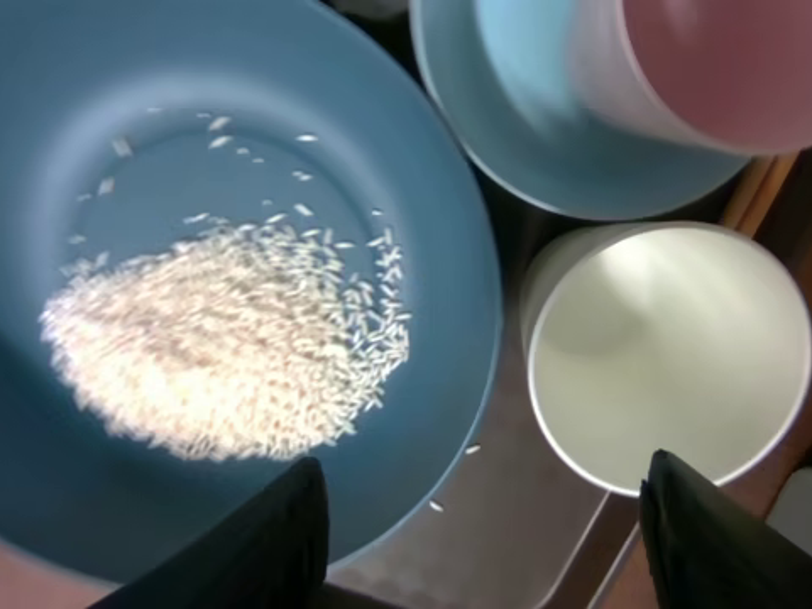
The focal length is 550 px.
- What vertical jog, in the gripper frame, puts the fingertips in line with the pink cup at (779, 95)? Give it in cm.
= up 6.1
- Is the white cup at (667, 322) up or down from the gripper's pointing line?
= down
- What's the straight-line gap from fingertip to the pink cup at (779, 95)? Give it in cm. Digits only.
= 12.7
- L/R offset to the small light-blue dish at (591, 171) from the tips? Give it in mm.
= right 42
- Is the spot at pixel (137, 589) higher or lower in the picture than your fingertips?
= Lower.
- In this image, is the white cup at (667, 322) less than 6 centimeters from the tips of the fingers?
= No.
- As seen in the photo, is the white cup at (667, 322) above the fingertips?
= Yes.
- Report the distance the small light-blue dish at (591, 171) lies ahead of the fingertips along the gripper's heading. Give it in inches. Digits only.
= 5.3
